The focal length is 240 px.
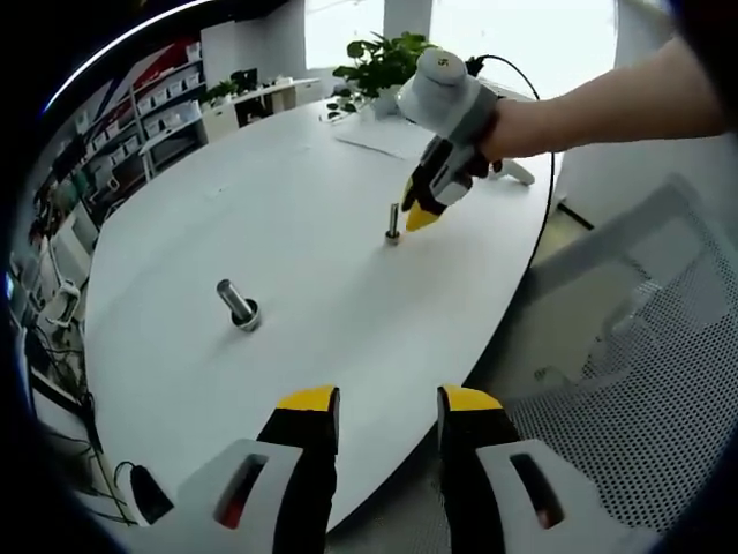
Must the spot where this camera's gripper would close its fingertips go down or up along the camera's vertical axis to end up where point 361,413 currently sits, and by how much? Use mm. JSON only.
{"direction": "down", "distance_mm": 71}

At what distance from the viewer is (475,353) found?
0.237m

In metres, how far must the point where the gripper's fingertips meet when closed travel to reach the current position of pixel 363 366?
0.111

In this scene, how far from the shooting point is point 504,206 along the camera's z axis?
1.337ft

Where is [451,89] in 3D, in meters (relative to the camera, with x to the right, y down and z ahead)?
(0.050, -0.144, 0.137)

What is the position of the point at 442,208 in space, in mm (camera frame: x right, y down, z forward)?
(63, -79, 253)

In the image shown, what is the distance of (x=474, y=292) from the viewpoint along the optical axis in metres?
0.285

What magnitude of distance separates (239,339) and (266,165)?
0.453 meters

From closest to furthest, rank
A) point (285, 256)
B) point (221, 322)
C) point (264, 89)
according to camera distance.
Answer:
point (221, 322), point (285, 256), point (264, 89)

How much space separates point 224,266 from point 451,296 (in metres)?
0.318

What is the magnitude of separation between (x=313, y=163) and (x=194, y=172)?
1.465 feet

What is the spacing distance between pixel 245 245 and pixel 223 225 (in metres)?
0.093

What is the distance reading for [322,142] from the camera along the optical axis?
0.575 m

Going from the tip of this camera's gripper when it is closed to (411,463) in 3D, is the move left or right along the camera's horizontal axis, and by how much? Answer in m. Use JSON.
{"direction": "right", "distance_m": 0.026}

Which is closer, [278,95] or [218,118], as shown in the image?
[218,118]

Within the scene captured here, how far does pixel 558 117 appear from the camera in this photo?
13.5cm

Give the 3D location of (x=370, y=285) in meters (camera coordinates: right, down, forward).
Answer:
(-0.016, 0.006, 0.288)

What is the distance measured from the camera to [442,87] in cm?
13.6

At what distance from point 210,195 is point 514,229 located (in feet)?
2.078

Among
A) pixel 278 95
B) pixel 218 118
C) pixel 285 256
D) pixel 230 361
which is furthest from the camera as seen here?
pixel 278 95

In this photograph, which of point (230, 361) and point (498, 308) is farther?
point (498, 308)

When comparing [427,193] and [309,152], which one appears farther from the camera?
[309,152]

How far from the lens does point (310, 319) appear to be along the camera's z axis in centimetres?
25.9

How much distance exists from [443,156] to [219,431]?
15.00 inches

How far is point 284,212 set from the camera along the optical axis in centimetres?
37.5

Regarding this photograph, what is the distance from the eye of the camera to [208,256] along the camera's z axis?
31.4 centimetres

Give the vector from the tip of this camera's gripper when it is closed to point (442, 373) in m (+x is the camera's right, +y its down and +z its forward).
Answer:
(0.060, 0.041, 0.101)
